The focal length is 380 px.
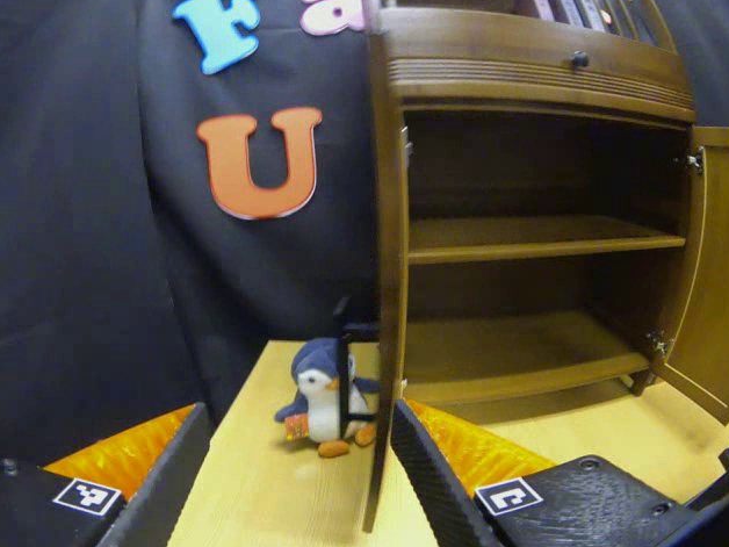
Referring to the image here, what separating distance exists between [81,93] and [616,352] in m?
1.249

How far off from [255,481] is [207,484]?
0.247 feet

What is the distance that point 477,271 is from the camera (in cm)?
79.3

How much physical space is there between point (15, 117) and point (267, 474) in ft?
2.650

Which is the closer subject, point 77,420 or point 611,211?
point 77,420

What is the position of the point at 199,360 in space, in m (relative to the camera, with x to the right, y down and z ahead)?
(-0.469, 0.297, 0.975)

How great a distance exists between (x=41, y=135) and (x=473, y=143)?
0.855 meters

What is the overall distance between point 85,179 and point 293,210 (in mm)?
483

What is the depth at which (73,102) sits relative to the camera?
0.491m

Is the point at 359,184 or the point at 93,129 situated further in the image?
the point at 359,184

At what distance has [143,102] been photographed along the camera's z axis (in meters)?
0.694

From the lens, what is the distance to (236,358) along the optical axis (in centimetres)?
99.5

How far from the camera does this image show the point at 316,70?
0.754m

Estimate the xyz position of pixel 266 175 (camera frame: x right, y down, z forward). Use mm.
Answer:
(-228, -261, 825)

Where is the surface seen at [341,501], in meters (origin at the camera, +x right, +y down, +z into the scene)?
(-0.017, 0.367, 0.435)

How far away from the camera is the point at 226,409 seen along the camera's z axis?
1.054m

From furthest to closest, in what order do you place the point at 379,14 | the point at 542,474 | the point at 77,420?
1. the point at 77,420
2. the point at 379,14
3. the point at 542,474

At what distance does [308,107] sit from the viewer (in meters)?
0.781

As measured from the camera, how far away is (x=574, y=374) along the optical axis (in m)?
0.578

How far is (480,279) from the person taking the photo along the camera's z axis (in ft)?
2.622

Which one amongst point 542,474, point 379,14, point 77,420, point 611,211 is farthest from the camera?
point 611,211

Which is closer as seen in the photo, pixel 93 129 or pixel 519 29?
pixel 519 29

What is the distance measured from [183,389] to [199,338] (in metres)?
0.172
